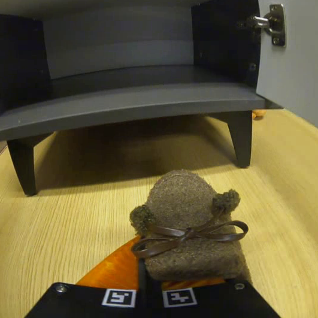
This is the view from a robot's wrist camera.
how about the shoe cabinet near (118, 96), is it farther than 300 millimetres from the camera Nope.
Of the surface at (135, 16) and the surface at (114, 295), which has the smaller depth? The surface at (114, 295).
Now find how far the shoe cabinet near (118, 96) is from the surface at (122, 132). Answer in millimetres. Roughly 177 millimetres.
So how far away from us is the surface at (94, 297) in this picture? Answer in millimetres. Roughly 59 millimetres.
